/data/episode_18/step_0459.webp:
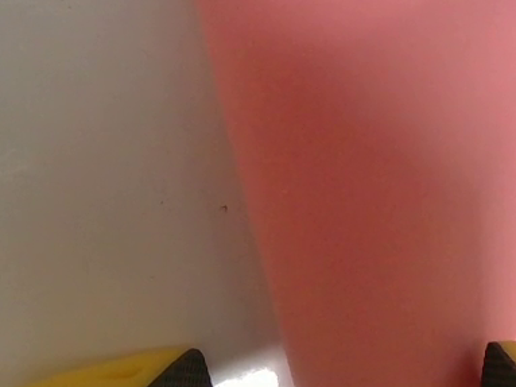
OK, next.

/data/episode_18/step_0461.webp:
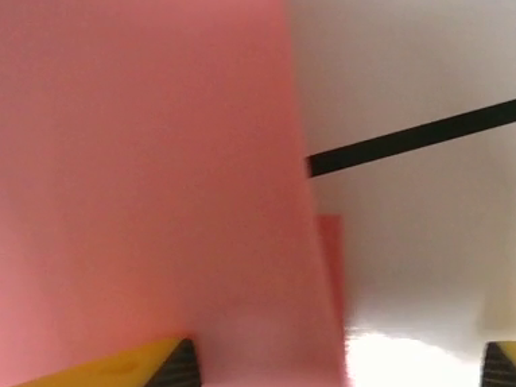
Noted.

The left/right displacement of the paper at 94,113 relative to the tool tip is 4.5 cm left.
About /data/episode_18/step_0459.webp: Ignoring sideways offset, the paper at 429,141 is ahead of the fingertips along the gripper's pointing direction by 2.0 cm.
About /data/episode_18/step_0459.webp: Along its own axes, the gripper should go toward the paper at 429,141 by 1.6 cm right and 3.4 cm up.
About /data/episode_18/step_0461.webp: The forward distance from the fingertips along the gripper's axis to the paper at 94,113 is 2.2 cm.
